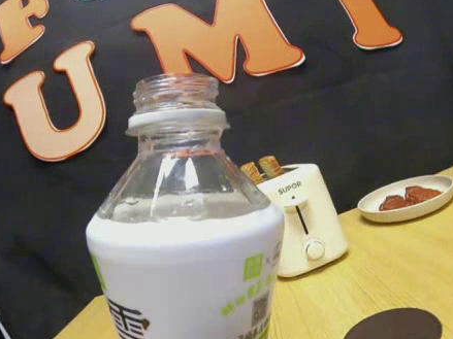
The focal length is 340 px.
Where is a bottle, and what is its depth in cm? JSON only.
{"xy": [188, 293], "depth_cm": 8.1}
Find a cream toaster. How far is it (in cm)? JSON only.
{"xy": [309, 218], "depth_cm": 43.4}
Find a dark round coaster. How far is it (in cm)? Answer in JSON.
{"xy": [391, 338], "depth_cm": 23.8}
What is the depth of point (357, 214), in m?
0.59
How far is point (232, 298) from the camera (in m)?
0.08
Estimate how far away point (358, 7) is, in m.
0.62
